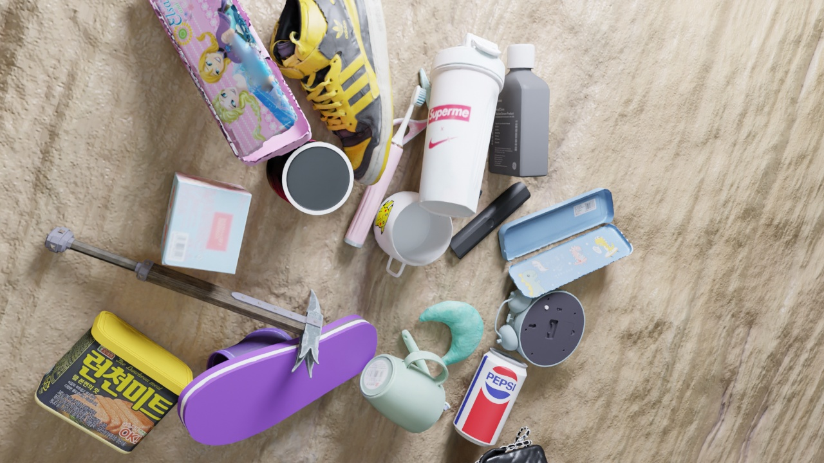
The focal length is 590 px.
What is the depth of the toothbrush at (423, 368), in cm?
86.8
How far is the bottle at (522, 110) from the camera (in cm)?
80.7
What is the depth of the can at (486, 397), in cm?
89.1
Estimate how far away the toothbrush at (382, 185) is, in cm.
76.2
